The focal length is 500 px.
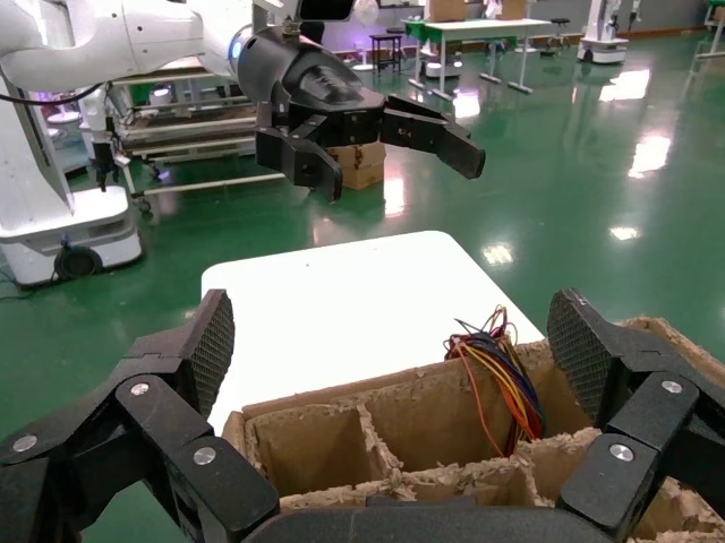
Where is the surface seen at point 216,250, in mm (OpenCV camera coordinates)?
(-713, -102, 2410)

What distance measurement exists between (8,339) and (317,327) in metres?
1.64

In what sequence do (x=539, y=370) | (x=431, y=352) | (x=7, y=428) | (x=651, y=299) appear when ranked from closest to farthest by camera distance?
(x=539, y=370) → (x=431, y=352) → (x=7, y=428) → (x=651, y=299)

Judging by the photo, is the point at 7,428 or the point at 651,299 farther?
the point at 651,299

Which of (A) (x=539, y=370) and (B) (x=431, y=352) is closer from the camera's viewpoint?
(A) (x=539, y=370)

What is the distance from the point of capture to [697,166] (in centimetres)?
295.2

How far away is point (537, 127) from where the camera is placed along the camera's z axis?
144.68 inches

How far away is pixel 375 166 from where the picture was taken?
3001 mm

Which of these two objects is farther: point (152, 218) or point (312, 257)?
point (152, 218)

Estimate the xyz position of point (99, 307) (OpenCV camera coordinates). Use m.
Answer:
(-1.101, 0.149, 2.040)

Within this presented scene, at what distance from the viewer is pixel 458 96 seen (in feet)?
14.72

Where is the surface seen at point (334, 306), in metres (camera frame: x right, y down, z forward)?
(-0.052, 0.065, 0.924)

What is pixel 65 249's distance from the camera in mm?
2092

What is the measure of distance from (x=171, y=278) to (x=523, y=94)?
3.59m

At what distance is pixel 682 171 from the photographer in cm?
290.1

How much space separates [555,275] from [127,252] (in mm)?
1902

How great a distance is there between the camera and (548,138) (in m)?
3.48

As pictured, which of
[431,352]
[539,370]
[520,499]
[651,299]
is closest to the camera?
[520,499]

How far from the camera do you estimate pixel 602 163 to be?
3.05 metres

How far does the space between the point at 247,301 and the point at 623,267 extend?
5.794 feet

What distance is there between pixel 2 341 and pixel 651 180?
328.0 centimetres

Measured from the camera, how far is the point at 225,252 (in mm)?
2394

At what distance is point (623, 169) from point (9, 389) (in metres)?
3.23
